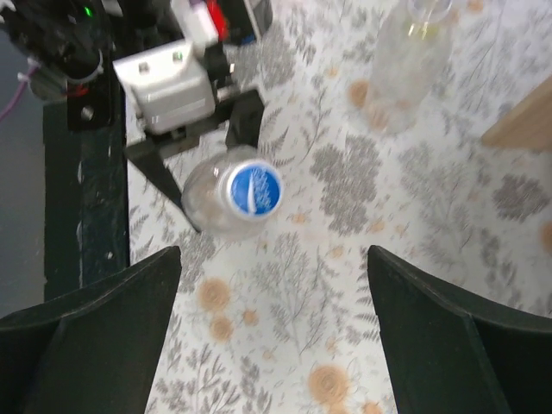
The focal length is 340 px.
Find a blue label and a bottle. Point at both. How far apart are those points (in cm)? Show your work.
Blue label: at (255, 191), depth: about 16.4 cm
Bottle: at (412, 51), depth: about 28.1 cm
Gap in the image plane: about 17.6 cm
Depth gap = 28.1 - 16.4 = 11.7 cm
Straight-line distance = sqrt(gap in the image plane^2 + depth gap^2) = sqrt(17.6^2 + 11.7^2) = 21.1 cm
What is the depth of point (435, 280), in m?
0.103
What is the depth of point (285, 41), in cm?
47.9
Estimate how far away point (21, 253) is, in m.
0.470
